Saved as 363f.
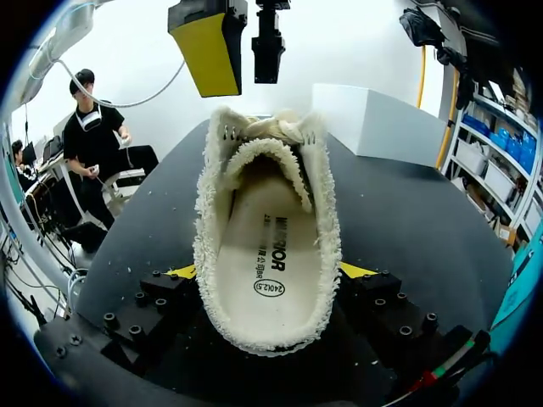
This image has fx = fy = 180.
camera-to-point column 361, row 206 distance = 195 millimeters
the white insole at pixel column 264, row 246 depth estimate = 111 millimeters
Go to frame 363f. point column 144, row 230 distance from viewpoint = 150 millimeters
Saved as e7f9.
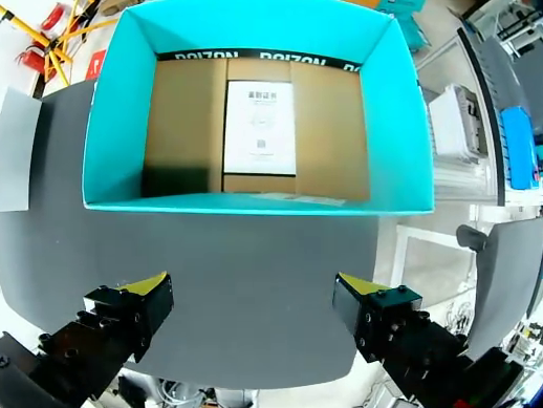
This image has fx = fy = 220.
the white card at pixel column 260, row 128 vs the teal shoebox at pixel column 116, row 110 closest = the teal shoebox
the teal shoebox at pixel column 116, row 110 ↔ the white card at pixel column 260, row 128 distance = 224 millimeters
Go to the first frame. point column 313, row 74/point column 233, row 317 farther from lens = point column 313, row 74
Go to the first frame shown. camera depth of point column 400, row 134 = 296 millimeters
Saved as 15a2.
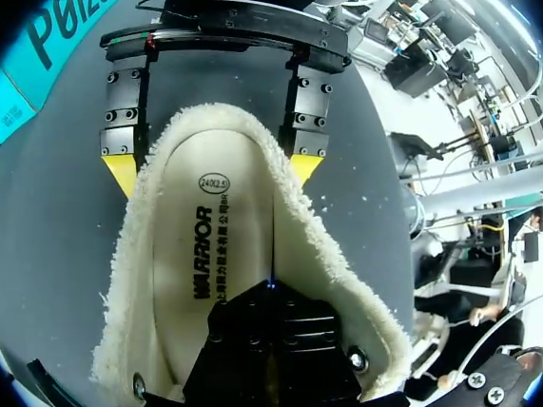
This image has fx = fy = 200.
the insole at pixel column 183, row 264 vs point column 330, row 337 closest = point column 330, row 337
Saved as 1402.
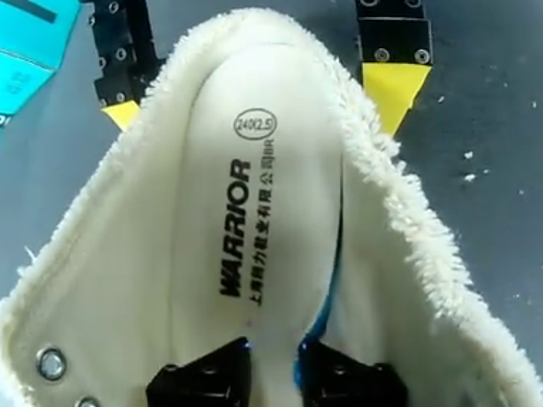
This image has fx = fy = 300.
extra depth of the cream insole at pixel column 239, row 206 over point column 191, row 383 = 36 millimeters
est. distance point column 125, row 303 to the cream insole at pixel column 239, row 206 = 51 millimeters
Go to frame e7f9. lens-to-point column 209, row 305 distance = 349 millimeters
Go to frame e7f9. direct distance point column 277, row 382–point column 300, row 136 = 502 millimeters
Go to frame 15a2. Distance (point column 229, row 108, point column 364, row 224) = 147 millimeters
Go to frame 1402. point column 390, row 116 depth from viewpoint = 80 millimeters
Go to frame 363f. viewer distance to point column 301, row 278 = 93 millimeters
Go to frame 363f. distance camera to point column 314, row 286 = 86 millimeters
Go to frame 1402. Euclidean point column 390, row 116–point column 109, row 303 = 99 millimeters
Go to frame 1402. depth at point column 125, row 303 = 84 millimeters
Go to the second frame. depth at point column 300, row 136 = 351 millimeters
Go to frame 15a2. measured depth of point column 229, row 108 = 98 millimeters
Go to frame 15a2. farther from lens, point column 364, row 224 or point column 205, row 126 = point column 364, row 224
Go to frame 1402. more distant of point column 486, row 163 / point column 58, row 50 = point column 58, row 50
